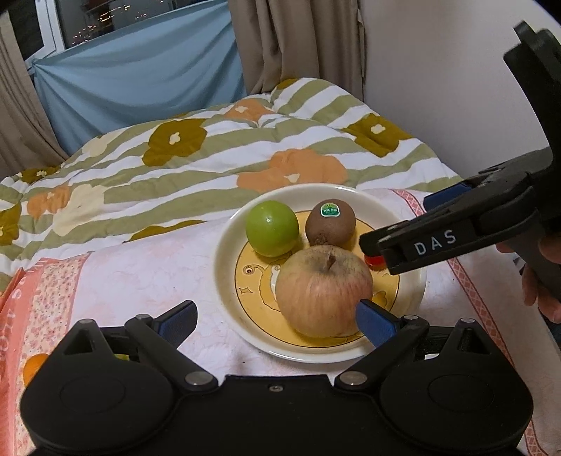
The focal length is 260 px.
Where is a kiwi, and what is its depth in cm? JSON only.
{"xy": [332, 222], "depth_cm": 24.1}
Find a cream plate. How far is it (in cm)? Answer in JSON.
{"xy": [244, 276], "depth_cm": 25.5}
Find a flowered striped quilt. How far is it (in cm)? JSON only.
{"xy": [160, 176], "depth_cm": 71.3}
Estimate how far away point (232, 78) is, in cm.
119.0
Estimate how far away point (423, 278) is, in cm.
20.0
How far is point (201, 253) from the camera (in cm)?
28.7
